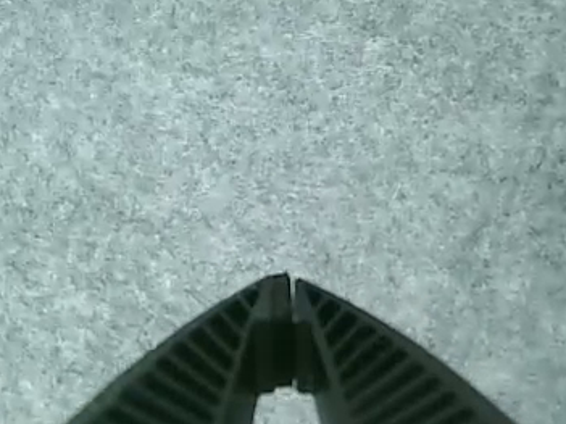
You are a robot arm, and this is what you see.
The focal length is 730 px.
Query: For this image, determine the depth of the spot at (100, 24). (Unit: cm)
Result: 28.8 centimetres.
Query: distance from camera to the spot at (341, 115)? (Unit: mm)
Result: 255 millimetres.
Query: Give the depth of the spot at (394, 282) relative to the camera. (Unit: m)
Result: 0.249 metres.
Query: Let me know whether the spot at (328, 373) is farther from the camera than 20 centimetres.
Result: Nope.
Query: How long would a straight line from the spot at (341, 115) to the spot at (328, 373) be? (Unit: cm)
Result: 16.2 centimetres.
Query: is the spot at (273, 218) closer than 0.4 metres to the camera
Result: Yep.
